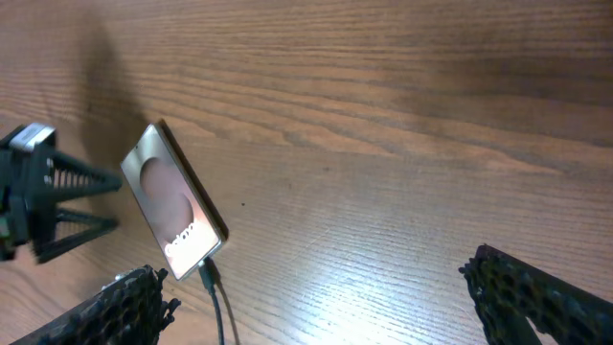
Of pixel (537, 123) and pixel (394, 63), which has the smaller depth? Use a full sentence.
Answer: From the camera's viewpoint, the closer of pixel (537, 123) and pixel (394, 63) is pixel (537, 123).
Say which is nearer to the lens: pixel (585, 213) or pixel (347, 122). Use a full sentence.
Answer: When pixel (585, 213) and pixel (347, 122) are compared by distance to the camera, the closer is pixel (585, 213).
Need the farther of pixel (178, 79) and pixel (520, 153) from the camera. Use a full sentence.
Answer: Comparing pixel (520, 153) and pixel (178, 79), the more distant object is pixel (178, 79).
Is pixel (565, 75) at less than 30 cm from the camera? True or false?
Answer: true
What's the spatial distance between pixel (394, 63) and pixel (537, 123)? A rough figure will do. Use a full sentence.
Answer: The 3D distance between pixel (394, 63) and pixel (537, 123) comes to 11 cm.
